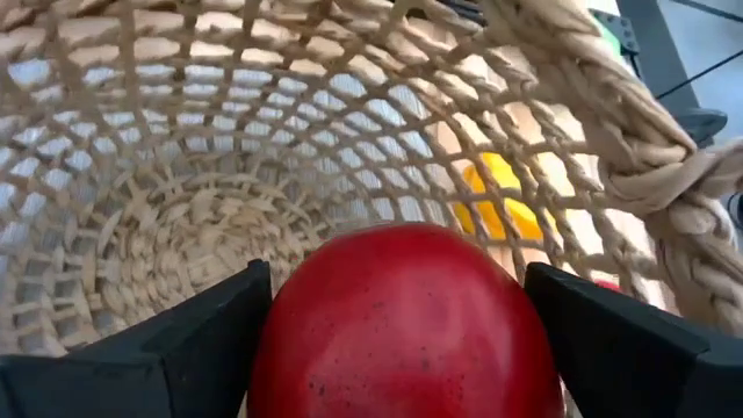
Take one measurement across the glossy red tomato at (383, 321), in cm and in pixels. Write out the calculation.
Physical size ≈ 6.4 cm
Opposite edges: (267, 321), (539, 321)
Apparent size = 539 − 267 = 272 px
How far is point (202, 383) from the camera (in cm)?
6.9
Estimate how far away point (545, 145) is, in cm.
15.4
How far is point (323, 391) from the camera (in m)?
0.073
